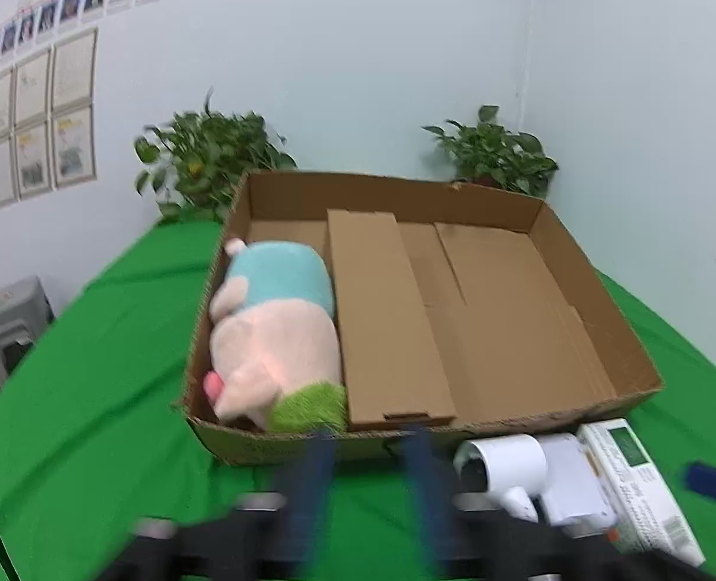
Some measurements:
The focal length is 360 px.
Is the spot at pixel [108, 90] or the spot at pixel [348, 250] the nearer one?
The spot at pixel [348, 250]
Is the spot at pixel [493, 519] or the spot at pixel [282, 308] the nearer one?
The spot at pixel [493, 519]
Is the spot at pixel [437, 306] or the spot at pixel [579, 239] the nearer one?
The spot at pixel [437, 306]
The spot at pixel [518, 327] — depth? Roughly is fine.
42 centimeters
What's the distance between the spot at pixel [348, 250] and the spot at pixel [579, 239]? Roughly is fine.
86 centimeters
